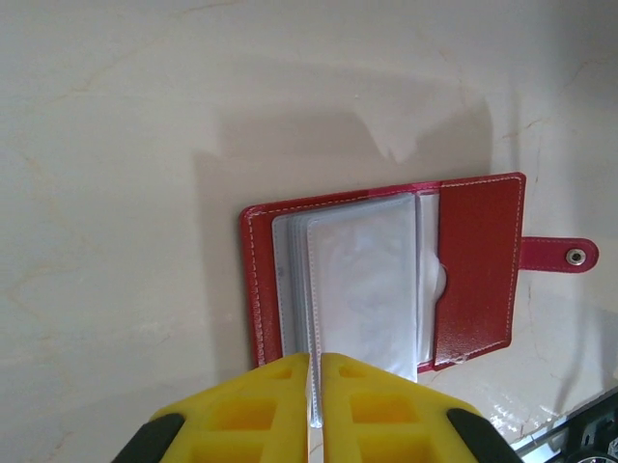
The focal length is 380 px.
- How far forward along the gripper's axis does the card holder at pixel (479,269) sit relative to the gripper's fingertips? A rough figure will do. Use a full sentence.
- The approach depth from the fingertips to the card holder at pixel (479,269) is about 10 centimetres.
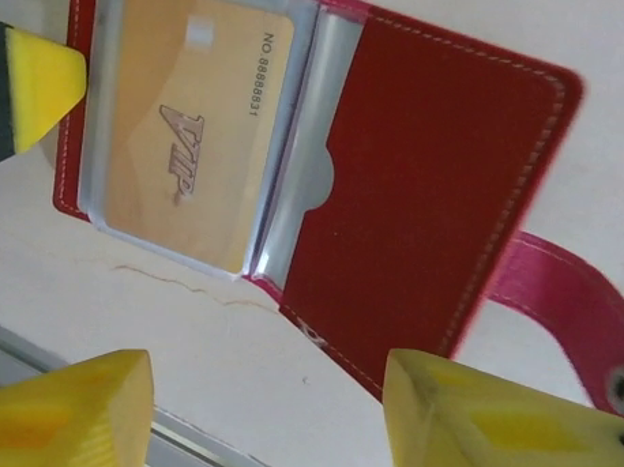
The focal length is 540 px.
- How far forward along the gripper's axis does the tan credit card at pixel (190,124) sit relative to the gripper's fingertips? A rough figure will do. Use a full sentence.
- The approach depth from the fingertips to the tan credit card at pixel (190,124) is about 9 centimetres.
